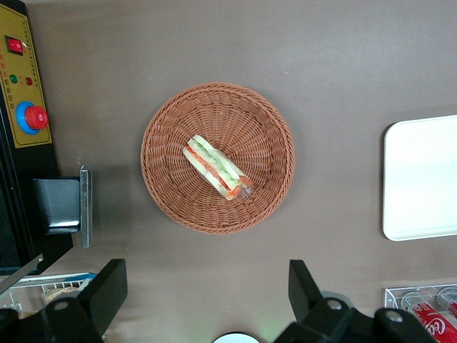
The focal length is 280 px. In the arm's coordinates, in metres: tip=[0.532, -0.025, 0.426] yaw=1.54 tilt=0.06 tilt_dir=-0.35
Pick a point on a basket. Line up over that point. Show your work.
Basket: at (229, 114)
Spot straight below the gripper: (225, 163)
Error right in the picture ≈ 0.005 m
Error up in the picture ≈ 0.082 m
Picture right, in the arm's axes = (cos(yaw), sin(yaw)) = (cos(1.54), sin(1.54)) = (0.031, 1.000)
Picture up, in the arm's axes = (-sin(yaw), cos(yaw)) = (-1.000, 0.031)
Move = error right × picture right + error up × picture up = 0.005 × (0.031, 1.000) + 0.082 × (-1.000, 0.031) = (-0.082, 0.008) m
Target = tip + move = (0.532, -0.025) + (-0.082, 0.008) = (0.450, -0.017) m
Distance to move = √((-0.082)² + 0.008²) = 0.082 m
Already lined up (within 0.02 m)? 0.082 ≥ 0.02, so no
